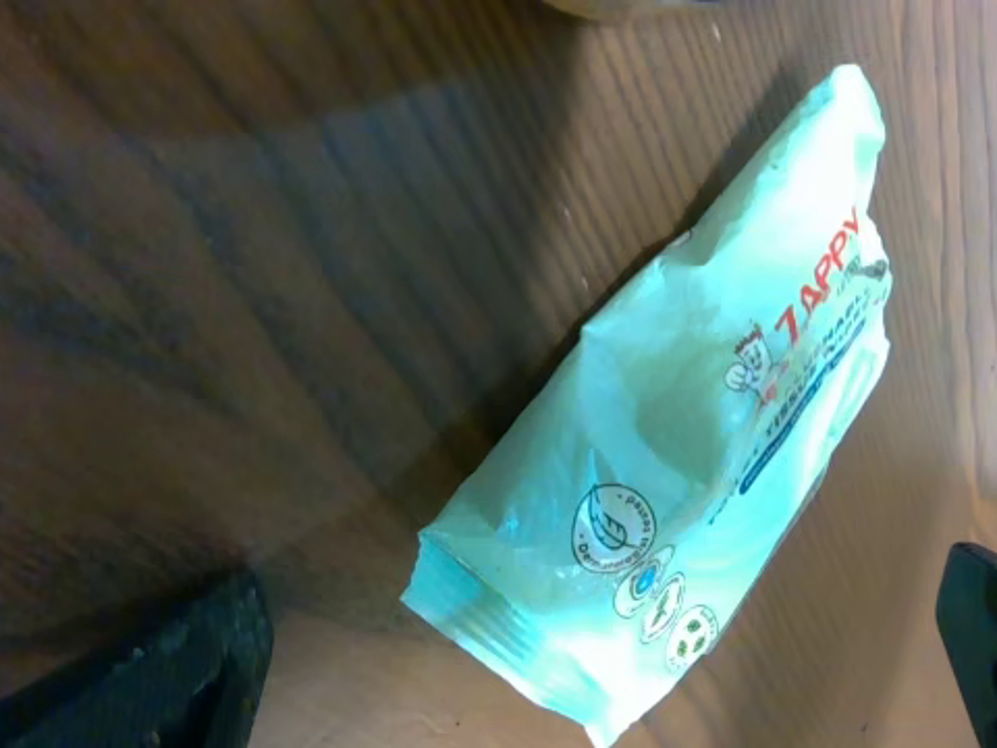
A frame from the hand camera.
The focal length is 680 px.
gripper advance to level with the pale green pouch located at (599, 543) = 16 millimeters.
